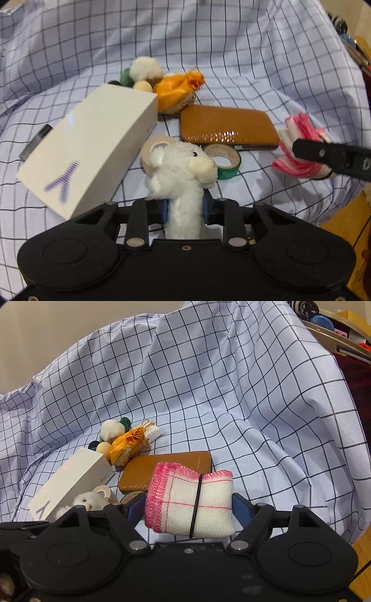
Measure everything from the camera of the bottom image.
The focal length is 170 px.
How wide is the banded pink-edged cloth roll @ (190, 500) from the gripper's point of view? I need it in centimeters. 6.7 cm
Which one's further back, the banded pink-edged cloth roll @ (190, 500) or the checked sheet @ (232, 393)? The checked sheet
